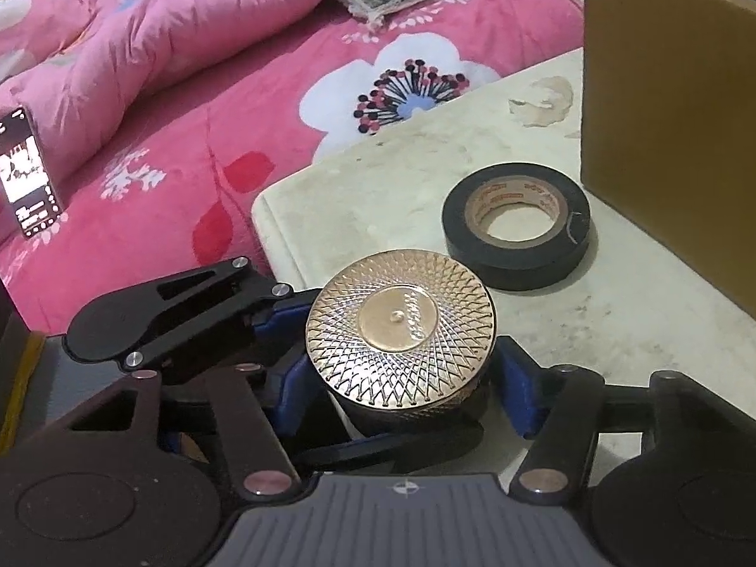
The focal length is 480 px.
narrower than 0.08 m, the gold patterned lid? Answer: Yes
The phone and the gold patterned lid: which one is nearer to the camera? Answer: gold patterned lid
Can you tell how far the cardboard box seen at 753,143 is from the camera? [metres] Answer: 0.126
